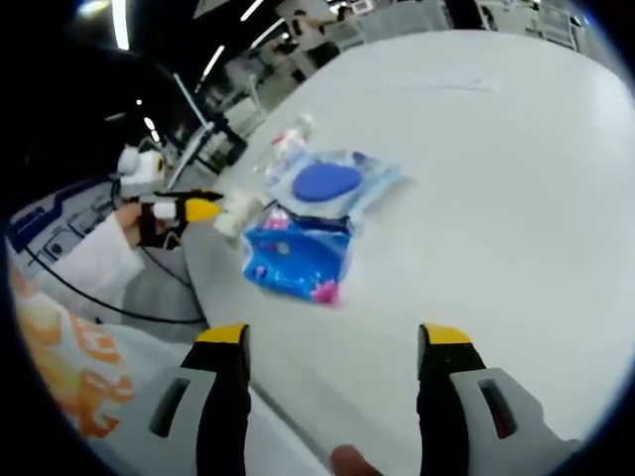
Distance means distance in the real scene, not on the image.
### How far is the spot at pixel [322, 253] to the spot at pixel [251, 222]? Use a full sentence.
The distance from the spot at pixel [322, 253] to the spot at pixel [251, 222] is 195 millimeters.

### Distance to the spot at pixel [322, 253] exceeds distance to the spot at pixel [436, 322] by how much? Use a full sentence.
The spot at pixel [322, 253] sits deeper in the scene than the spot at pixel [436, 322], by 69 millimeters.

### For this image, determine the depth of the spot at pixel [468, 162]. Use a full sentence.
The spot at pixel [468, 162] lies at roughly 188 millimeters from the camera.

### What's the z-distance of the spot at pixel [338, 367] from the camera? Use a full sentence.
The distance between the lens and the spot at pixel [338, 367] is 165 millimeters.

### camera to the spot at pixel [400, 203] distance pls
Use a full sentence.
The spot at pixel [400, 203] has a depth from the camera of 215 millimeters.

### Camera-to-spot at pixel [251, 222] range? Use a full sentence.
The spot at pixel [251, 222] is at a depth of 353 millimeters.

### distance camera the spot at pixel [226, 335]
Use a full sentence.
The camera is separated from the spot at pixel [226, 335] by 85 millimeters.

